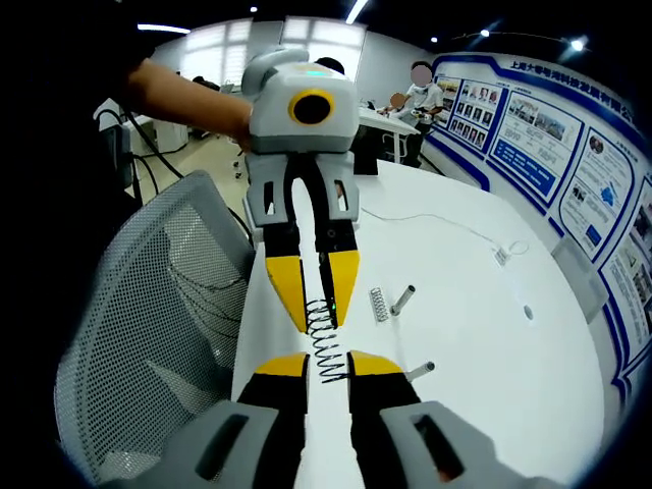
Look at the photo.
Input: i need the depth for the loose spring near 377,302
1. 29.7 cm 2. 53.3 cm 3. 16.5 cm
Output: 1.
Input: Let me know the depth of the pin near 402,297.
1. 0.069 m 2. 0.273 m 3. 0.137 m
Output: 2.
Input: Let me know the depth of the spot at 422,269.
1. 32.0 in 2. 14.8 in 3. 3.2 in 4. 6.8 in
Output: 2.
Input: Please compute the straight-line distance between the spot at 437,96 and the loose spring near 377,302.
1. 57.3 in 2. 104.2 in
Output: 2.
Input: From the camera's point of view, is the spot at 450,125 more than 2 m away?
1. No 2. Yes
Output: 2.
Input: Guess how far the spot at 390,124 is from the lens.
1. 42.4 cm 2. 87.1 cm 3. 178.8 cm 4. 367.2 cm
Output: 3.
